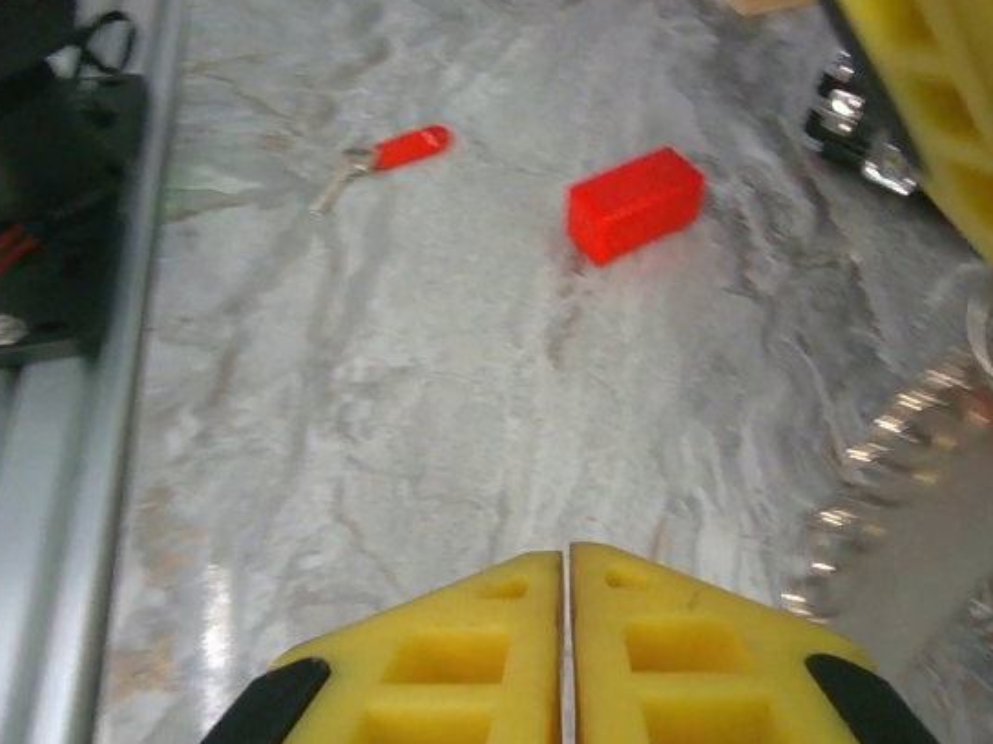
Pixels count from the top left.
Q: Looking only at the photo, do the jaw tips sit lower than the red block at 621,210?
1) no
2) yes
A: 2
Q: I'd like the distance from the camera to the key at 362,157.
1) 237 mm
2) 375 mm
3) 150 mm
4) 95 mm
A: 2
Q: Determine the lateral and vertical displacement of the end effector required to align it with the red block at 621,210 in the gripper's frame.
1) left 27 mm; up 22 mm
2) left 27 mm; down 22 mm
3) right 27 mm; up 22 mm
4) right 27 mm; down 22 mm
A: 4
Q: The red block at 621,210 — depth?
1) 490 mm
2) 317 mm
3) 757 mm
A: 2
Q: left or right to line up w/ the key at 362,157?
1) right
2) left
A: 2
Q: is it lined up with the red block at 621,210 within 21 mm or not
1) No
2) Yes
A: 1
